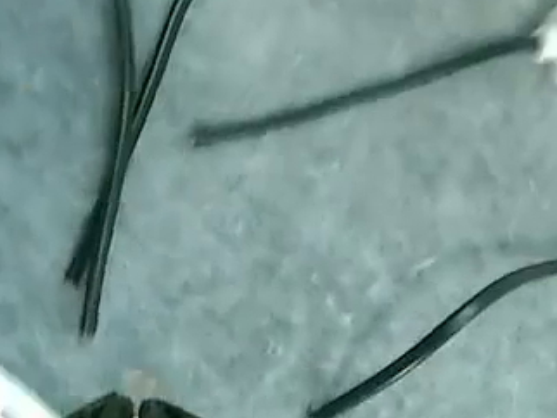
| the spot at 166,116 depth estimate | 0.25 meters |
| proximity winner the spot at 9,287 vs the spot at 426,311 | The spot at 9,287 |
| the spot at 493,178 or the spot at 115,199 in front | The spot at 115,199 |
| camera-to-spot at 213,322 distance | 0.24 meters |
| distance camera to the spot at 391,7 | 0.28 meters |
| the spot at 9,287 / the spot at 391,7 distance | 0.16 meters |
